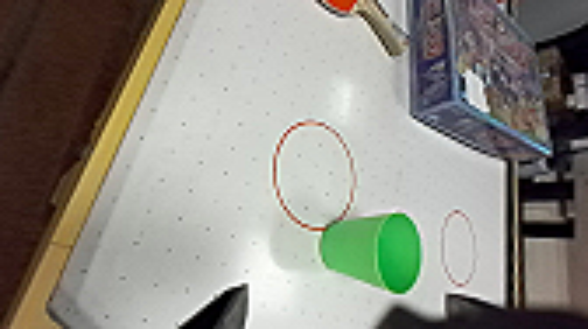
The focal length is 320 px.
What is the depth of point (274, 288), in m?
0.313
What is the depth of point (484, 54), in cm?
53.5
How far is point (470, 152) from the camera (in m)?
0.613
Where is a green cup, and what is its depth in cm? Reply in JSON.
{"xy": [369, 246], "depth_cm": 28.9}
